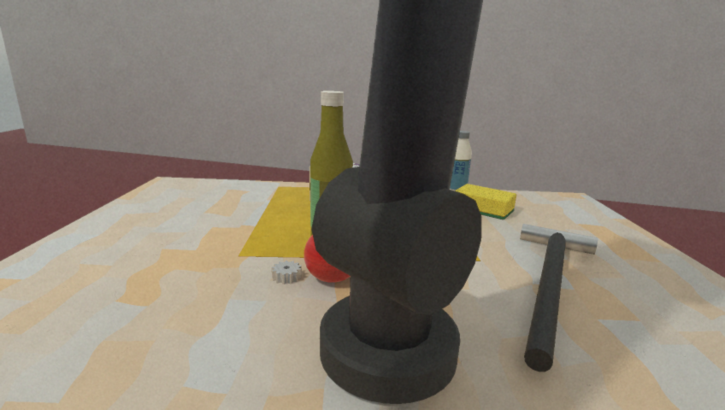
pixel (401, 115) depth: 11.8 inches
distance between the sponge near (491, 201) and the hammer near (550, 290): 12.3 inches
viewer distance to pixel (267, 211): 30.1 inches
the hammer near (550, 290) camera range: 18.8 inches
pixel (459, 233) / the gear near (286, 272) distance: 10.5 inches
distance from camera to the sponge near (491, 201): 30.4 inches
